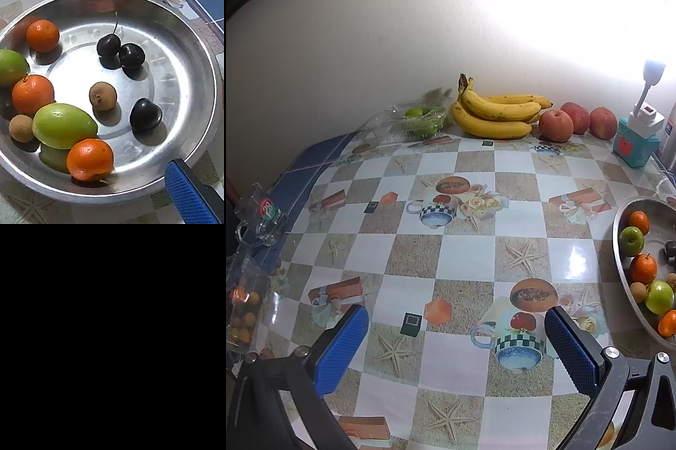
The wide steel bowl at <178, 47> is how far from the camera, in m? 0.240 m
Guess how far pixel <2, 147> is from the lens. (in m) 0.176 m
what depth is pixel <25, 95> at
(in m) 0.190 m
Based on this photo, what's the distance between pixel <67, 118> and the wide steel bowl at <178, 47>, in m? 0.144 m
